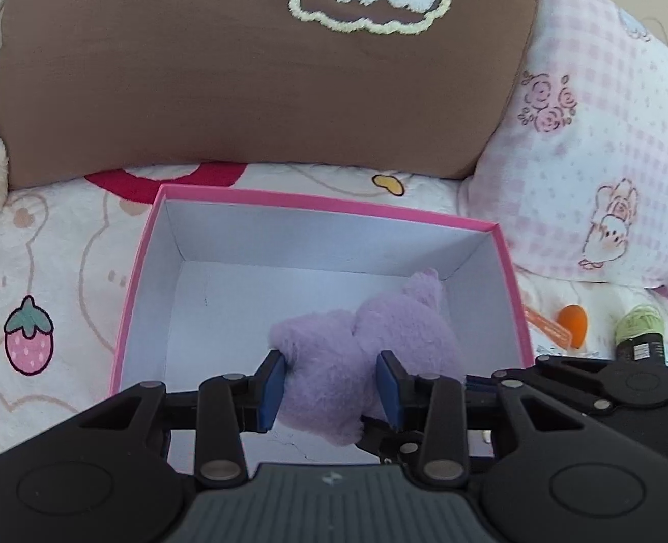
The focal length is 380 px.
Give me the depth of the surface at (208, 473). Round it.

From the viewpoint of this photo, the surface at (208, 473) is 6 cm away.

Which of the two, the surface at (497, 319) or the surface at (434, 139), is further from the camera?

Looking at the surface at (497, 319) and the surface at (434, 139), the one further back is the surface at (434, 139).

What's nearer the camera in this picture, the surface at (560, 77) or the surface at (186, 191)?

Between the surface at (560, 77) and the surface at (186, 191), the one that comes first in depth is the surface at (186, 191).

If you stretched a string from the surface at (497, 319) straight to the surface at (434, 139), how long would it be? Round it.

The Euclidean distance from the surface at (497, 319) to the surface at (434, 139) measures 23 cm.

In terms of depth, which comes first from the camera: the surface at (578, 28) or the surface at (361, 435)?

Between the surface at (578, 28) and the surface at (361, 435), the one that comes first in depth is the surface at (361, 435).

